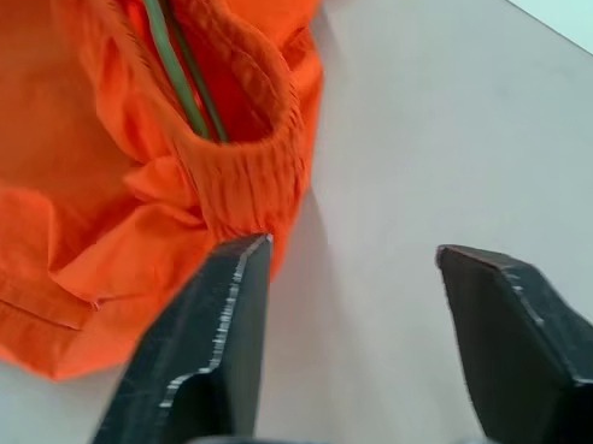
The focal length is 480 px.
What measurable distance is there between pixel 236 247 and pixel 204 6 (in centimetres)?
11.3

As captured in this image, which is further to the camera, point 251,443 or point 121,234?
point 121,234

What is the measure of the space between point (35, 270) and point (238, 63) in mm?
112

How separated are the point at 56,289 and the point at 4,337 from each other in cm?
2.3

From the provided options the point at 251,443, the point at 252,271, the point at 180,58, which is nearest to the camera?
the point at 251,443

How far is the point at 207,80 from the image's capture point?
0.563ft

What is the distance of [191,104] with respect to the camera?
161mm

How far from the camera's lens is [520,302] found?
0.221ft

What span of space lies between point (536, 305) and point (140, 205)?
156mm

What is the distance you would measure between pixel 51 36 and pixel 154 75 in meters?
0.109

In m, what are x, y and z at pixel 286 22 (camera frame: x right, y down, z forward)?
(-0.005, -0.097, 0.229)

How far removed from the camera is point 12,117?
0.216m

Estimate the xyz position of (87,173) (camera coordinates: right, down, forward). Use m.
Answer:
(-0.087, -0.020, 0.202)

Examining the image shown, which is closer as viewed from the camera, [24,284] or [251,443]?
[251,443]

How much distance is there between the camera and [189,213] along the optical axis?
181 millimetres

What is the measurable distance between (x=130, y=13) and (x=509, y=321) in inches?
6.41

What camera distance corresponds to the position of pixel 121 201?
19.5 cm

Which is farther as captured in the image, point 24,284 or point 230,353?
point 24,284

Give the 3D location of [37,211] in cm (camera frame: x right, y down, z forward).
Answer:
(-10.3, -0.4, 19.3)

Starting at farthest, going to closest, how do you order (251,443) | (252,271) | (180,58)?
1. (180,58)
2. (252,271)
3. (251,443)

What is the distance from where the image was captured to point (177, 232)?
0.174 meters

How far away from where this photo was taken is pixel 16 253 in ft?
0.619

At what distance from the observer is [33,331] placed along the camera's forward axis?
17.7 centimetres
